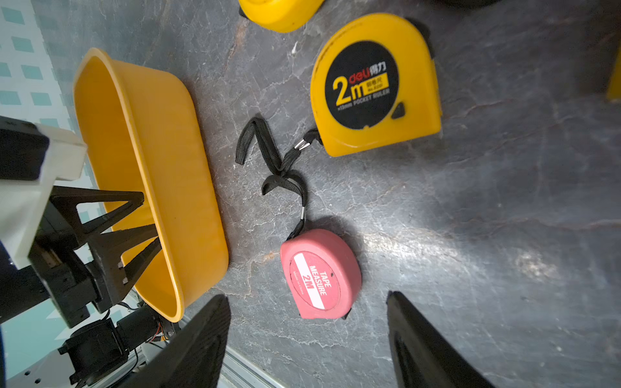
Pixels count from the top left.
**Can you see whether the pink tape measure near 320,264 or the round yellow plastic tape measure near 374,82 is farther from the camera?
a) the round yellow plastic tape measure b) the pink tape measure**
b

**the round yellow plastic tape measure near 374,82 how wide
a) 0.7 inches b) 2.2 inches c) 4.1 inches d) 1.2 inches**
b

